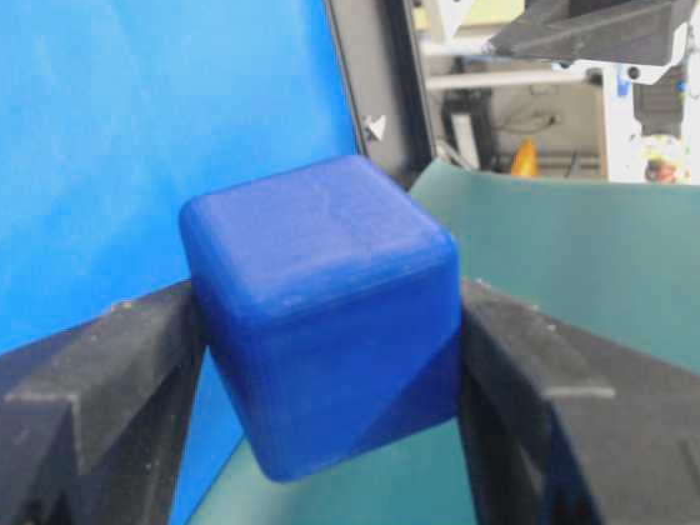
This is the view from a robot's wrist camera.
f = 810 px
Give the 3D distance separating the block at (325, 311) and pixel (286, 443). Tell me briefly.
I get 0.024 metres.

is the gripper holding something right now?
yes, it's got something between its fingers.

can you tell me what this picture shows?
a close-up of a dark two-fingered gripper holding a blue block above blue and green surfaces, with some cluttered equipment in the background.

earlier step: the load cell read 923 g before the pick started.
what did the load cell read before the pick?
it read 923 g.

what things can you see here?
a block, gripper fingers, a blue surface, a green surface, some cluttered shelving

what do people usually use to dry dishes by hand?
a dish towel

